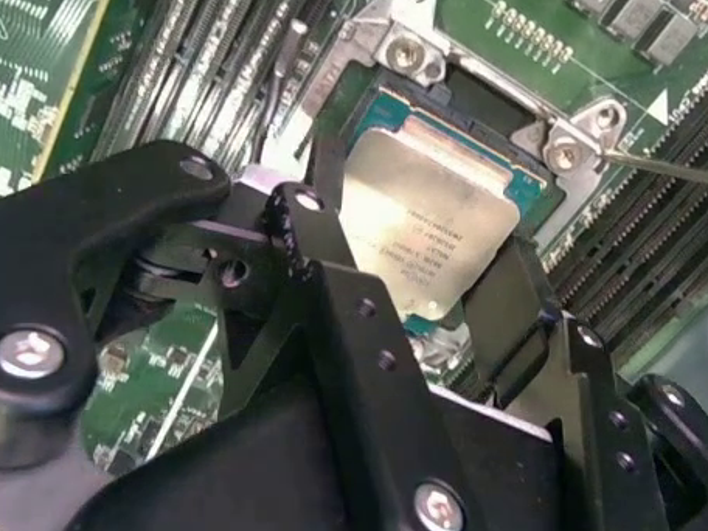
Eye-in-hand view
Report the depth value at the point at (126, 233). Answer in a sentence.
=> Looking through the camera, the point at (126, 233) is about 8.5 centimetres away.
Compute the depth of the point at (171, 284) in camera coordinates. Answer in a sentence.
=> Measured from the camera, the point at (171, 284) is 10.1 centimetres away.
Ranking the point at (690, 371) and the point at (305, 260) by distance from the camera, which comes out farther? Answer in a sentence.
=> When the point at (690, 371) and the point at (305, 260) are compared by camera distance, the farther is the point at (690, 371).
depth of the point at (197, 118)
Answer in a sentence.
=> From the viewpoint of this photo, the point at (197, 118) is 15.3 centimetres away.
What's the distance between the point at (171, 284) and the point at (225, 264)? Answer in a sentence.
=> Taking depth into account, the point at (171, 284) and the point at (225, 264) are 1.0 centimetres apart.
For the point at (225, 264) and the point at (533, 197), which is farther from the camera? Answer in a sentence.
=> Between the point at (225, 264) and the point at (533, 197), the greater distance from the camera belongs to the point at (533, 197).
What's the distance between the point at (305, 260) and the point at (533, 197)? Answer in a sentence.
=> The real-world distance between the point at (305, 260) and the point at (533, 197) is approximately 8.3 centimetres.
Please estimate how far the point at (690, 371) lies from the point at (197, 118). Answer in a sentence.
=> The straight-line distance between the point at (690, 371) and the point at (197, 118) is 15.3 centimetres.
